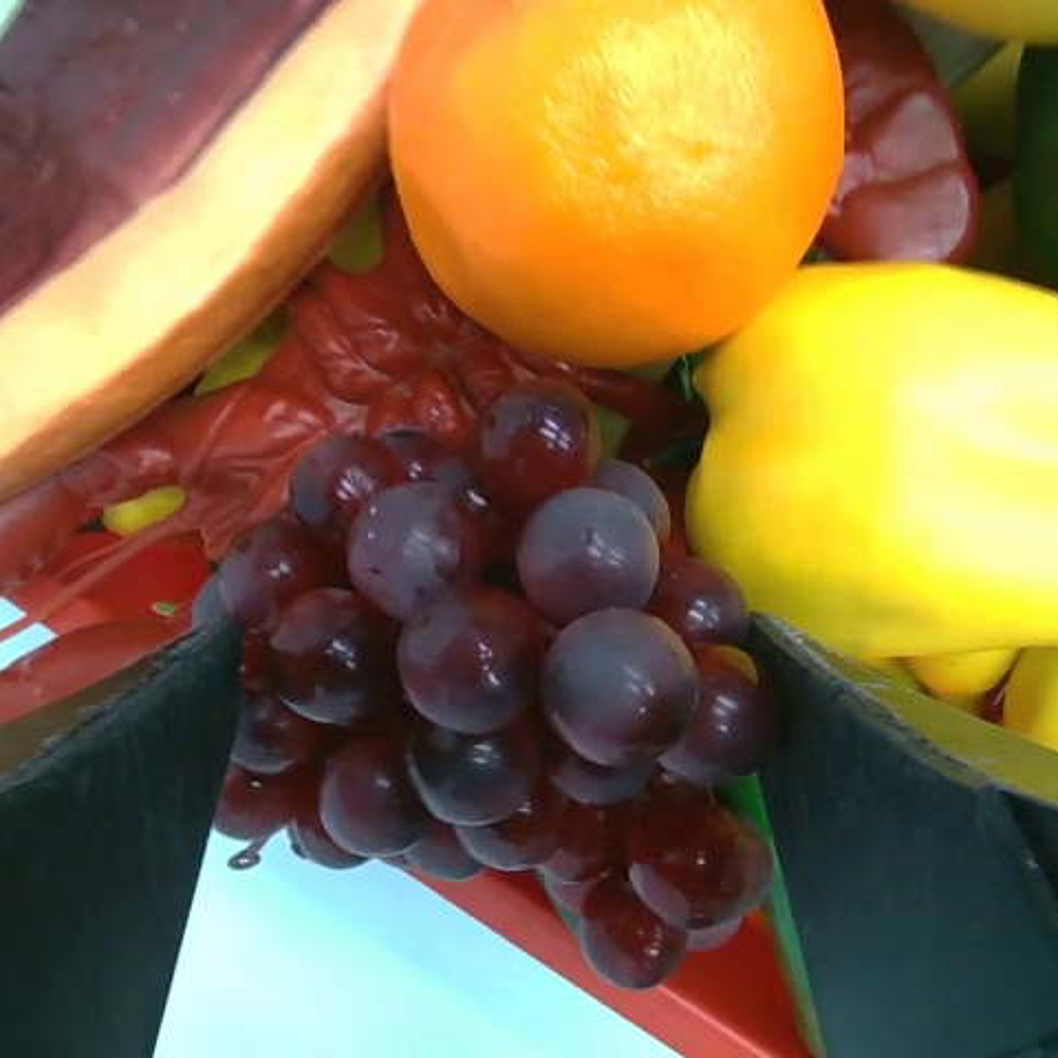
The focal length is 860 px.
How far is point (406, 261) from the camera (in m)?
0.189
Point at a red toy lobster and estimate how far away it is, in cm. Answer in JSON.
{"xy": [360, 378], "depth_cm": 19.2}
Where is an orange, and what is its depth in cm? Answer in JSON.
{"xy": [611, 157], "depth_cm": 12.3}
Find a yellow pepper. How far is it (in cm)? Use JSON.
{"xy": [933, 486], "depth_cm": 13.9}
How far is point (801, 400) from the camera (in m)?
0.146
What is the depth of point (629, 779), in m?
0.126
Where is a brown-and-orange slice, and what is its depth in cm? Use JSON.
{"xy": [73, 287], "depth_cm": 17.0}
